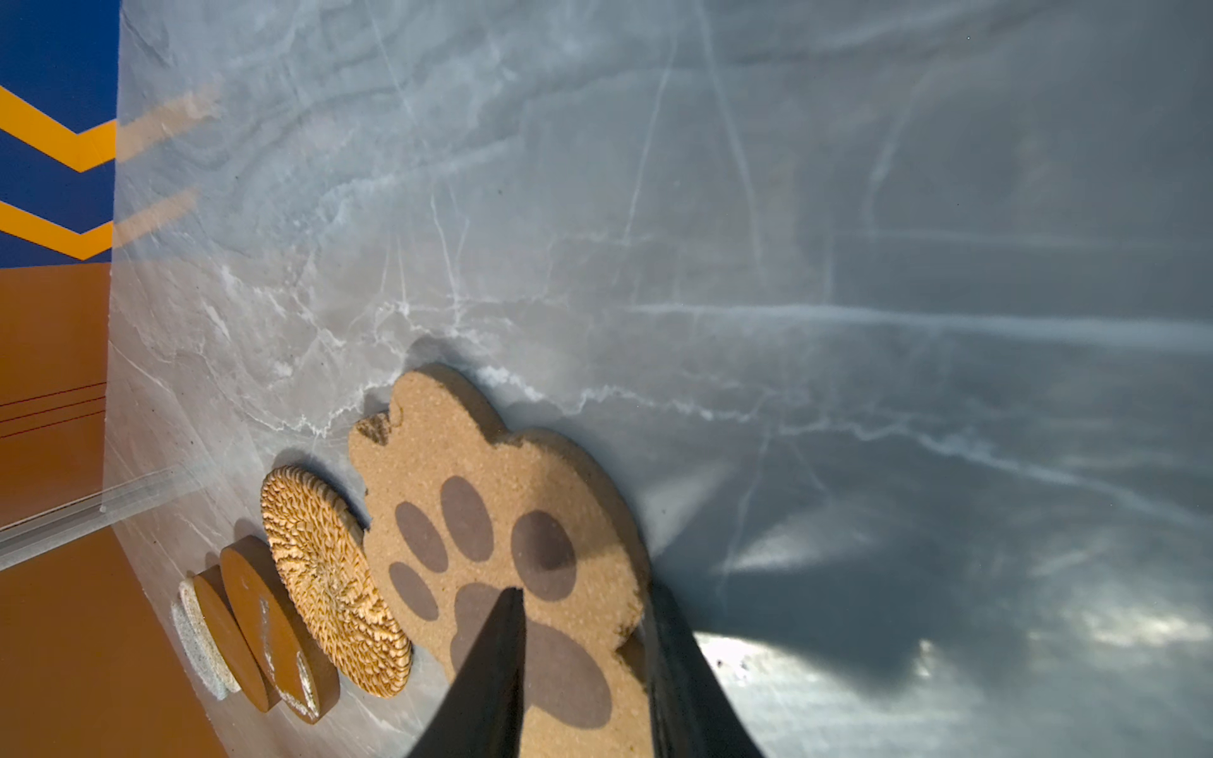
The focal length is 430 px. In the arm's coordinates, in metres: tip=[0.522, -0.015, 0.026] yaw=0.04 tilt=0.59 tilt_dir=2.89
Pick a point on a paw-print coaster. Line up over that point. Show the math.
Paw-print coaster: pixel (494, 509)
Where the gripper would land: (595, 599)
Offset right in the image ≈ -0.030 m
Offset up in the image ≈ 0.012 m
Image right, in the arm's axes = (cos(yaw), sin(yaw)) = (cos(0.04), sin(0.04)) = (0.999, 0.040)
Image up, in the arm's axes = (-sin(yaw), cos(yaw)) = (-0.040, 0.999)
Move = offset right · image right + offset up · image up = -0.030 · (0.999, 0.040) + 0.012 · (-0.040, 0.999) = (-0.030, 0.011) m
New position = tip + move = (0.522, -0.015) + (-0.030, 0.011) = (0.492, -0.004) m
Length of the move = √((-0.030)² + 0.011²) = 0.032 m
Lined up before moving (within 0.02 m)? 0.032 ≥ 0.02, so no
